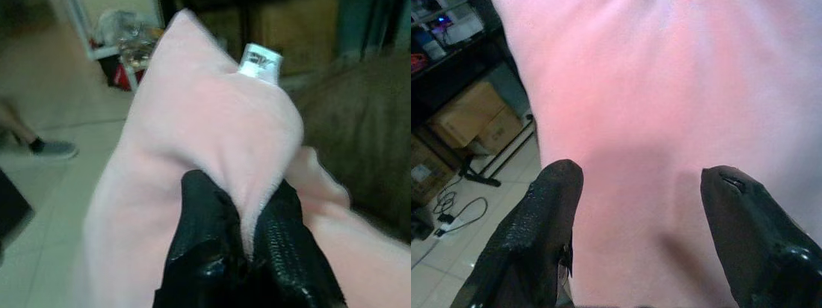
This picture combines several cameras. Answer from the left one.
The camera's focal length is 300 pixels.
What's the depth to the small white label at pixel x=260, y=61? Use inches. 4.3 in.
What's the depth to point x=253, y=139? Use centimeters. 8.6 cm.
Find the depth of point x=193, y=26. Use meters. 0.161 m.
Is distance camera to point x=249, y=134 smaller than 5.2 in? Yes.
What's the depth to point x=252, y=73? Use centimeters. 11.0 cm.
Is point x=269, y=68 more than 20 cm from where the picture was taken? No.
